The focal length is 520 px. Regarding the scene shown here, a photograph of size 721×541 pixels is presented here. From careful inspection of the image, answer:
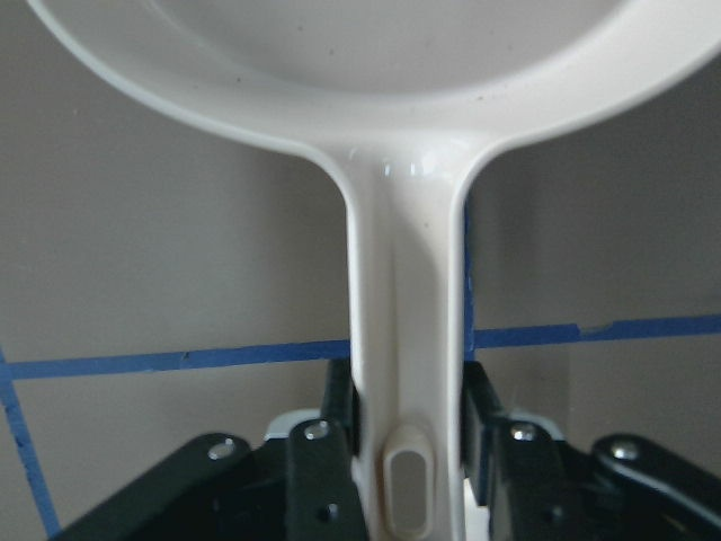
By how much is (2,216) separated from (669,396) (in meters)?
0.323

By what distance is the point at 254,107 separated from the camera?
162 millimetres

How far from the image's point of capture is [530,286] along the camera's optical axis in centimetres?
23.8

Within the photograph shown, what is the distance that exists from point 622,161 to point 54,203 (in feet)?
0.827

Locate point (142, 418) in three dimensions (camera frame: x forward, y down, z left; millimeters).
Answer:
(262, 75, 112)

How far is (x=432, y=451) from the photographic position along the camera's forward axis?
5.78 inches

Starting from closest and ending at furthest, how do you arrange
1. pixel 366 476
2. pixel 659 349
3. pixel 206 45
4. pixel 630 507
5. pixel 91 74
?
pixel 630 507 < pixel 366 476 < pixel 206 45 < pixel 91 74 < pixel 659 349

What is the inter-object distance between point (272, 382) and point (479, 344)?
0.101 metres

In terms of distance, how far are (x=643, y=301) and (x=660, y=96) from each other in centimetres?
8.9

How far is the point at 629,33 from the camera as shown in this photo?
171mm

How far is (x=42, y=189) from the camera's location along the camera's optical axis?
235 mm

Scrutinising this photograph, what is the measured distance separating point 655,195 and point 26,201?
28.0cm

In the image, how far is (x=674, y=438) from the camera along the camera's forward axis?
0.828 feet

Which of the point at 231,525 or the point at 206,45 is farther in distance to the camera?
the point at 206,45

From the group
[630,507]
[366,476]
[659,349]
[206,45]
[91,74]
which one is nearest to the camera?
[630,507]

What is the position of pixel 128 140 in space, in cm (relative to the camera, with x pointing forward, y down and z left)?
(22.8, -5.6, 10.3)

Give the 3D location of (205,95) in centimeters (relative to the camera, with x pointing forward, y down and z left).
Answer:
(15.6, -5.2, 4.8)

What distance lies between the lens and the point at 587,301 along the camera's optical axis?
238 mm

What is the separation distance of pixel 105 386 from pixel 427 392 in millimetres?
185

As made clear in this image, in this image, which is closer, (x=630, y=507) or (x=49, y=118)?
(x=630, y=507)

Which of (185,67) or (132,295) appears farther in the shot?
(132,295)

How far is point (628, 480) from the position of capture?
0.096m

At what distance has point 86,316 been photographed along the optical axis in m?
0.250
